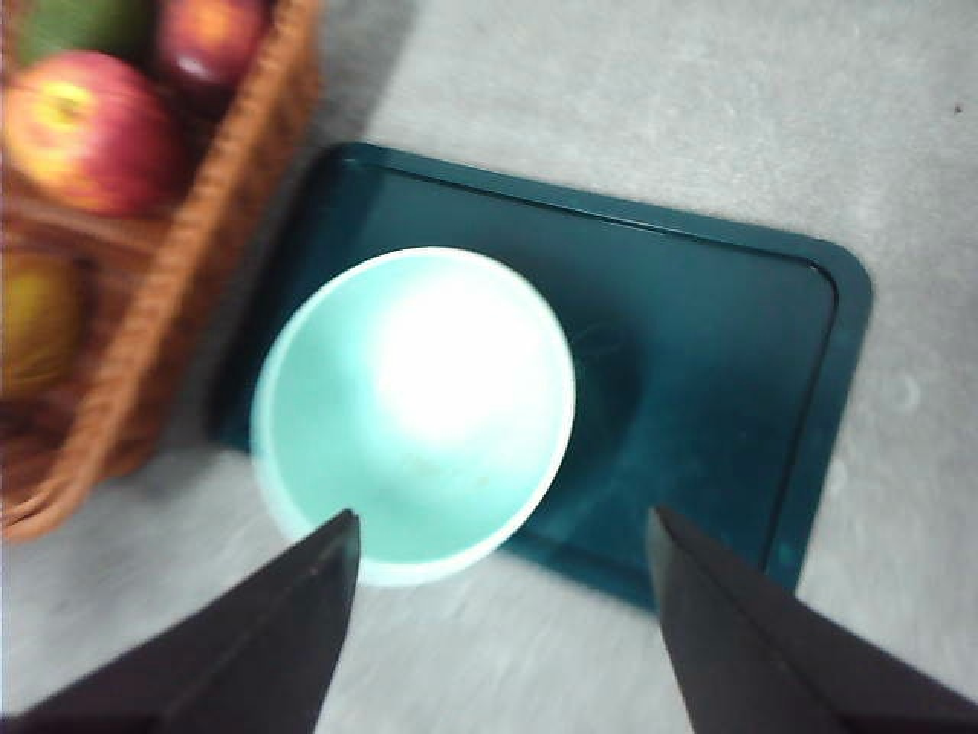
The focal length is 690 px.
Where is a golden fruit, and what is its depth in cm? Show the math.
Position in the image: (34, 321)
Edges: (40, 392), (45, 252)
Apparent size = √((45 - 40)² + (392 - 252)²) = 140 px
Actual size ≈ 6.5 cm
Depth = focal length · actual size / apparent size = 690 · 6.5 / 140 = 32.0 cm
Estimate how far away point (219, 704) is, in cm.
7.4
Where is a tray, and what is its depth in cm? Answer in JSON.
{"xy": [718, 384], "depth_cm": 28.1}
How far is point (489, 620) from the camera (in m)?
0.283
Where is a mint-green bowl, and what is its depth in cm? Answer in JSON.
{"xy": [414, 410], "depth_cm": 30.7}
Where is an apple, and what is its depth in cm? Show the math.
Position in the image: (81, 133)
Edges: (47, 194), (143, 75)
Apparent size = √((143 - 47)² + (194 - 75)²) = 153 px
Actual size ≈ 7.0 cm
Depth = focal length · actual size / apparent size = 690 · 7.0 / 153 = 31.6 cm
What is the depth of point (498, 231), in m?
0.321
